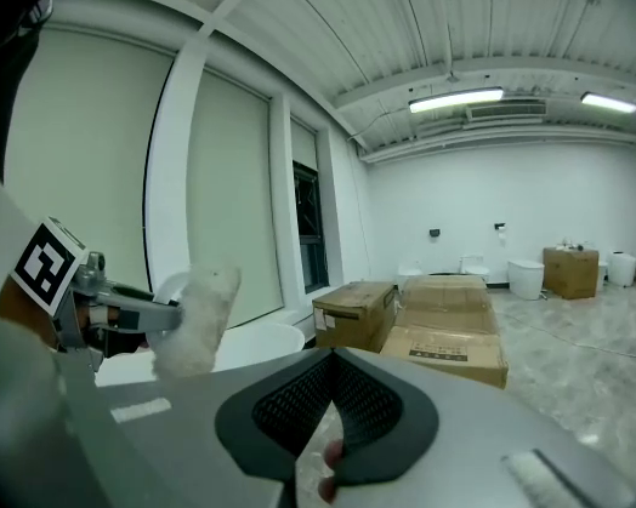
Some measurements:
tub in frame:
Yes.
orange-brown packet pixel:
Not found.
